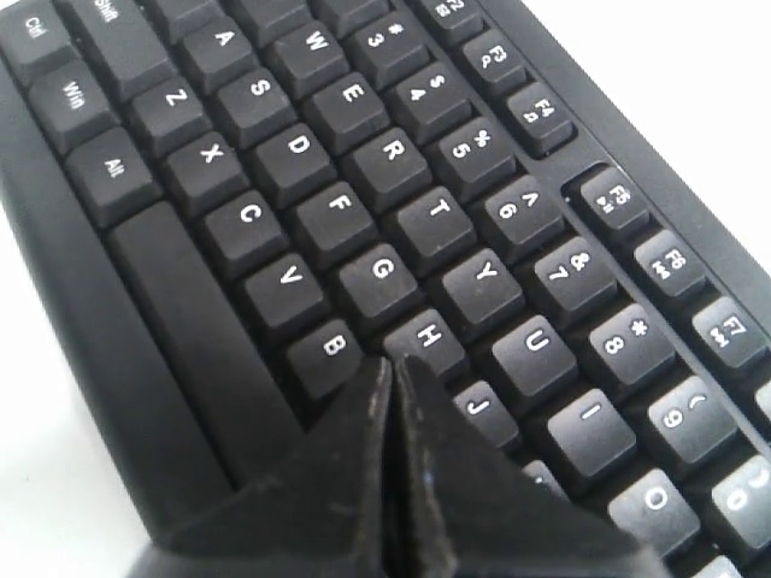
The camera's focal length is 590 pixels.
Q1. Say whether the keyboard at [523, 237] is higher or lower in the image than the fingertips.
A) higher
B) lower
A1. A)

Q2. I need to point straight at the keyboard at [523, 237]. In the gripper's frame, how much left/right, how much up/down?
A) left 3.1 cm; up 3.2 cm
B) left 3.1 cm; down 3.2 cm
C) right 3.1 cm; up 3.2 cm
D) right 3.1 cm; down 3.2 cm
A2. C)

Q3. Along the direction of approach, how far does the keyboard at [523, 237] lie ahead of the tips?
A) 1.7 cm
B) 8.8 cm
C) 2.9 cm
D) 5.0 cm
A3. C)

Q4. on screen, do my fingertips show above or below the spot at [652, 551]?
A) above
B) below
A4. A)

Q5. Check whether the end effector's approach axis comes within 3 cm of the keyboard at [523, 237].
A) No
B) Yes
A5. A)

